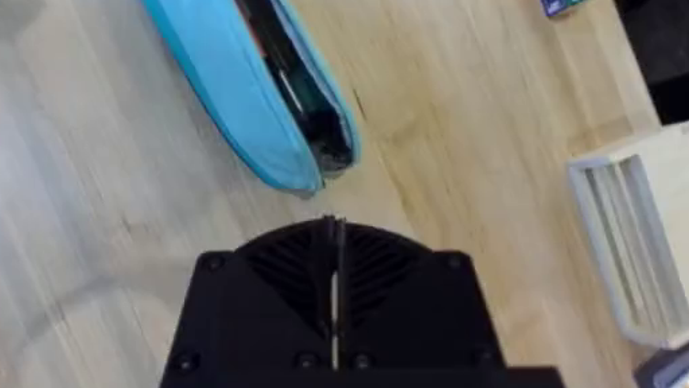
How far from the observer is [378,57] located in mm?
434

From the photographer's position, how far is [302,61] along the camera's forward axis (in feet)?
1.098

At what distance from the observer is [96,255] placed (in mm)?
354

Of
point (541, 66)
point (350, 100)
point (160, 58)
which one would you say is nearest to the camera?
point (160, 58)

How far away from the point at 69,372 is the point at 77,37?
0.796ft

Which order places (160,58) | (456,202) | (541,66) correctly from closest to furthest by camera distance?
(160,58), (456,202), (541,66)

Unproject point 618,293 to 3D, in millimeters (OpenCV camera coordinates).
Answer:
(267, 97, 490)

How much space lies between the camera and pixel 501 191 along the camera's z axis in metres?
0.466

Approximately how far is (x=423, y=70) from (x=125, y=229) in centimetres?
28.5

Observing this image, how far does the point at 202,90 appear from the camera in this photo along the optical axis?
0.357 meters

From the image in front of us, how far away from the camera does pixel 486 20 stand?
47.3 cm

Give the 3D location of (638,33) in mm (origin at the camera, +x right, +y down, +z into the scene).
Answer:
(999, -549, 1695)

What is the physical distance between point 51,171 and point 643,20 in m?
1.928

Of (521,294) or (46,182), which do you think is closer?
(46,182)

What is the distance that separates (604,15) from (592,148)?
14.4cm

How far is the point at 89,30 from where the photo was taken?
0.359 m

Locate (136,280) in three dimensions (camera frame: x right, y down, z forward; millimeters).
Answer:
(-154, 64, 361)

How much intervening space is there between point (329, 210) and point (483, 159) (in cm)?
15.8

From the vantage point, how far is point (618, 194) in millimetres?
470

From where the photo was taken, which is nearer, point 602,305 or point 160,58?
point 160,58

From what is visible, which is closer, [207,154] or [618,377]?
[207,154]

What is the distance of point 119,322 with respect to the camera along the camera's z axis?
356 millimetres

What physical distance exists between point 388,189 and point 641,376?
1.047 ft
